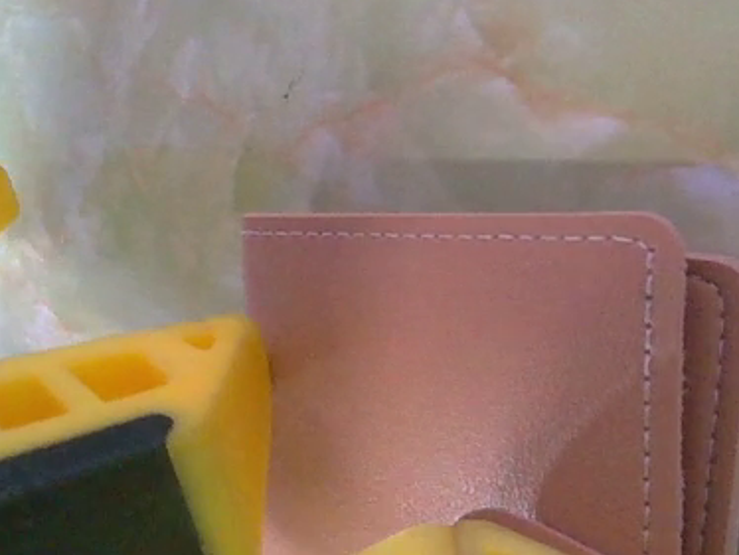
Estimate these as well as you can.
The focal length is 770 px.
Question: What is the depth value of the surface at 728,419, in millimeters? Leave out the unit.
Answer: 85

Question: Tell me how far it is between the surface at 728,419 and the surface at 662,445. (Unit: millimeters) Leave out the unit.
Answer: 8

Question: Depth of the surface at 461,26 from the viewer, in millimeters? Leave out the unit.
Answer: 108

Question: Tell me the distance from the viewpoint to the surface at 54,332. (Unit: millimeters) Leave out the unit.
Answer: 200

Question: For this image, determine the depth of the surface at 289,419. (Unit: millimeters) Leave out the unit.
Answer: 124

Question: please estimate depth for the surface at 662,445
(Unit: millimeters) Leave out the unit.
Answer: 85

